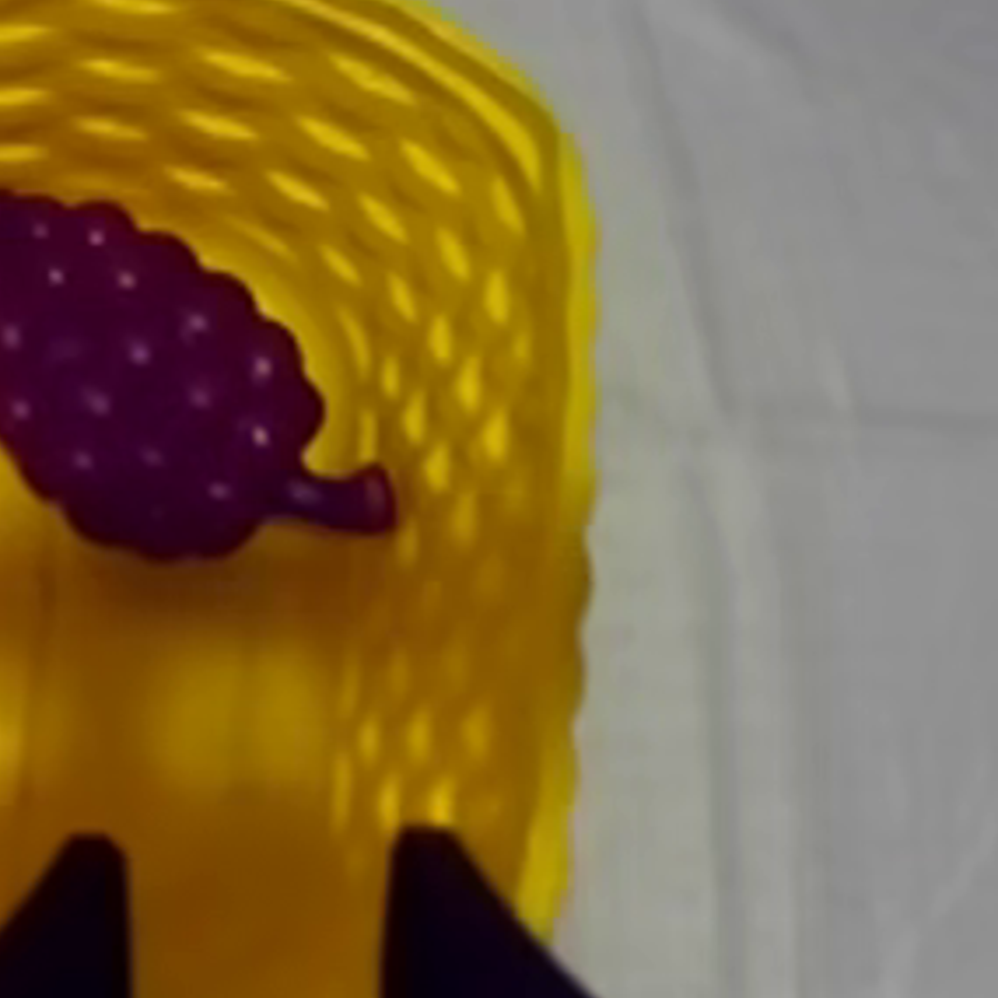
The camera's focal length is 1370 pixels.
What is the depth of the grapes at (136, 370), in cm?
30.6
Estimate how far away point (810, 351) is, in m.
0.359
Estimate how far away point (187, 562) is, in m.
0.317
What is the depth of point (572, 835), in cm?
31.8
